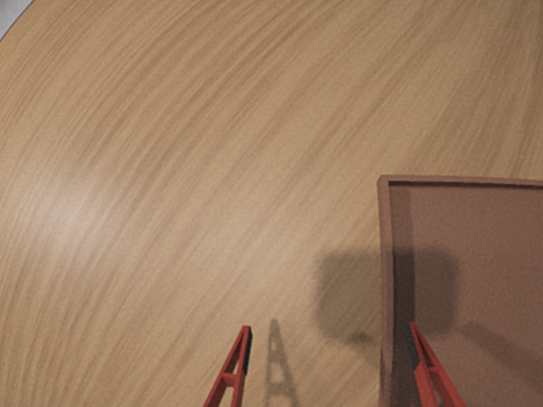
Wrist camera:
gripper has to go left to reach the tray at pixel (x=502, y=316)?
No
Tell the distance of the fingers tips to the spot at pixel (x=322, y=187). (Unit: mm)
75
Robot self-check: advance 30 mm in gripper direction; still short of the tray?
No
